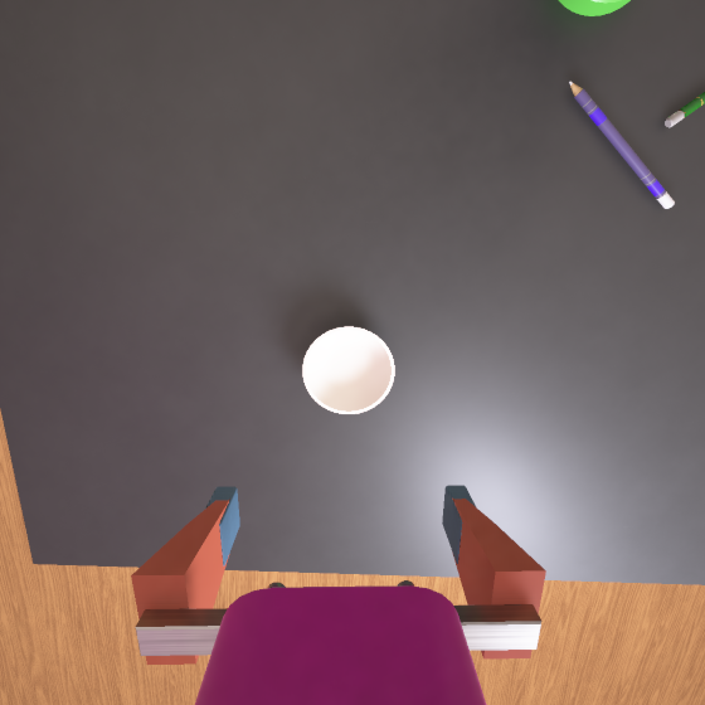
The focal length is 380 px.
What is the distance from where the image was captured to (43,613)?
4.035 ft

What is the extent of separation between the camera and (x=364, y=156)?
32.6 cm

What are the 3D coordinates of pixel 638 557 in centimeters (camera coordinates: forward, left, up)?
(44.4, -33.6, -24.0)

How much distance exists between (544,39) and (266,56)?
0.737 ft

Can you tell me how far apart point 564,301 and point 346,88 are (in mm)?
272

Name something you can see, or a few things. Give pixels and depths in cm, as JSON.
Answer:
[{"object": "pen", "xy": [621, 145], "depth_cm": 31.9}, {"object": "bowl", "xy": [348, 370], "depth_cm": 37.3}]

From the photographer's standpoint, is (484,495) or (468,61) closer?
(468,61)

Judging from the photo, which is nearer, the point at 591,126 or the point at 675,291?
the point at 591,126

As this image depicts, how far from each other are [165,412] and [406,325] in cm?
25.9

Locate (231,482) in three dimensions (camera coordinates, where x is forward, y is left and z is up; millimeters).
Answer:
(410, 132, -141)

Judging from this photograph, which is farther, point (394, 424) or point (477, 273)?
point (394, 424)

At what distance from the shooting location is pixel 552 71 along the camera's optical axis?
1.019ft

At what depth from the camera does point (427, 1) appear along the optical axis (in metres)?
0.297

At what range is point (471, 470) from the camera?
410 millimetres

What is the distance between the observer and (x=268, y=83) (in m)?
0.310

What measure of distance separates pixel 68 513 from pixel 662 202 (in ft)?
2.195

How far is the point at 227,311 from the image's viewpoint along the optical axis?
0.360m

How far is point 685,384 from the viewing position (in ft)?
1.268
